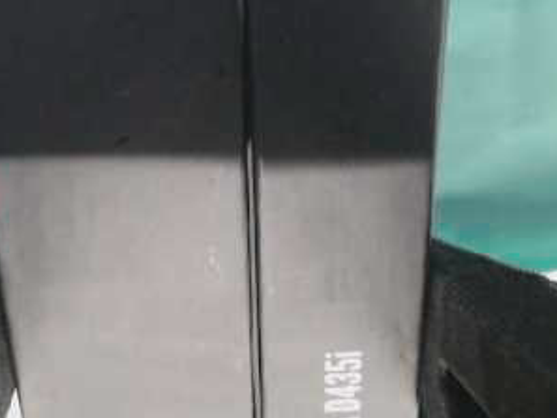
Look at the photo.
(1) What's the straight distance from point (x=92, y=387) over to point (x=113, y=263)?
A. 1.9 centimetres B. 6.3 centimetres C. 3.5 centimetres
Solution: A. 1.9 centimetres
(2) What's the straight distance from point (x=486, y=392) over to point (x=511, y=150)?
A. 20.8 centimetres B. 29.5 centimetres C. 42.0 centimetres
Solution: C. 42.0 centimetres
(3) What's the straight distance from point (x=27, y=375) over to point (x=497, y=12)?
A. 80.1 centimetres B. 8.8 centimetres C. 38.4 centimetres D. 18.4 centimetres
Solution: C. 38.4 centimetres
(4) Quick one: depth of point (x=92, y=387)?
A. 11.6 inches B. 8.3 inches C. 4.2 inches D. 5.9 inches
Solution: D. 5.9 inches
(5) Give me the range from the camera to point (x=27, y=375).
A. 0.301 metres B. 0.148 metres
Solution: B. 0.148 metres
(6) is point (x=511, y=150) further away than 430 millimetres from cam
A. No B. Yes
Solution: B. Yes
